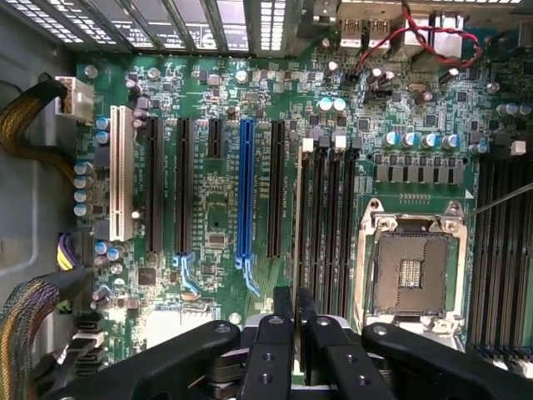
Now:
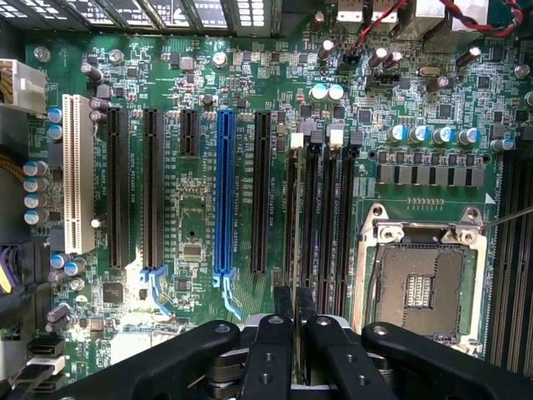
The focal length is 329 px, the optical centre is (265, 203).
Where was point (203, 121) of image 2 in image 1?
[227, 128]
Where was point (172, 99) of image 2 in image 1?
[201, 110]
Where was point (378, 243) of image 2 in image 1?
[375, 232]
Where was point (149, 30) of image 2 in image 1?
[182, 52]
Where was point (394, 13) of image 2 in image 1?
[387, 41]
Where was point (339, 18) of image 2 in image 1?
[342, 44]
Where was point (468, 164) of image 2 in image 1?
[450, 165]
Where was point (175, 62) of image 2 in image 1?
[203, 78]
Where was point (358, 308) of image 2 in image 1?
[359, 289]
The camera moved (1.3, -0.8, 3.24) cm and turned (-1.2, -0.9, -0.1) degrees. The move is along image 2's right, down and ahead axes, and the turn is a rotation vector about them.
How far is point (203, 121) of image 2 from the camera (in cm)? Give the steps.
In image 1: (227, 128)
Lens distortion: small
Without the rotation = (227, 128) rotated by (1.2, 0.9, 0.1) degrees = (232, 121)
Disparity in x = 232 - 203 = 29 px
Pixels from centre = 232 - 265 = -33 px
Depth = (focal length × move right - pixels from centre × move ahead) / disparity = (329 × 1.3 - (-33) × 3.24) / 29 = (427.7 - (-106.92)) / 29 = 534.62 / 29 = 18.4 cm
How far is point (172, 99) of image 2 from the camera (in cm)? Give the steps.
In image 1: (201, 110)
Lens distortion: small
Without the rotation = (201, 110) rotated by (1.2, 0.9, 0.1) degrees = (206, 103)
Disparity in x = 206 - 172 = 34 px
Pixels from centre = 206 - 265 = -59 px
Depth = (focal length × move right - pixels from centre × move ahead) / disparity = (329 × 1.3 - (-59) × 3.24) / 34 = (427.7 - (-191.16)) / 34 = 618.86 / 34 = 18.2 cm
